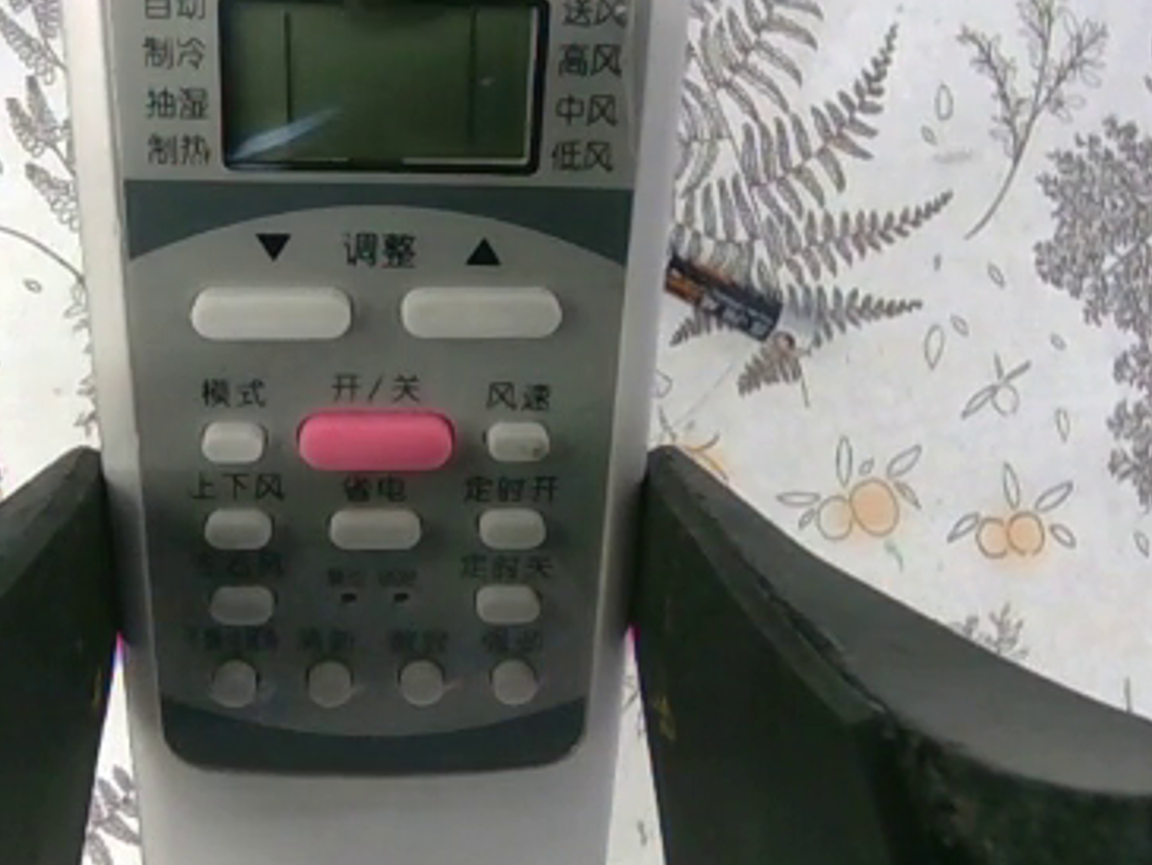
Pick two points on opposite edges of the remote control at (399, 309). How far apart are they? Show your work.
Physical size: about 5.2 cm
Edges: (89, 309), (658, 309)
Apparent size = 658 - 89 = 569 px
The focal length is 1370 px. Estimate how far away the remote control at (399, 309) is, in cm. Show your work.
Depth = focal length * physical size / apparent size = 1370 * 5.2 / 569 = 12.5 cm
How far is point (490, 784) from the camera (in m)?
0.147
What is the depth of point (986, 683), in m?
0.082
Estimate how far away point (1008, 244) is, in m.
0.327
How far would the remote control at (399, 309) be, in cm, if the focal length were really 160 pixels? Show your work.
Depth = focal length * physical size / apparent size = 160 * 5.2 / 569 = 1.5 cm
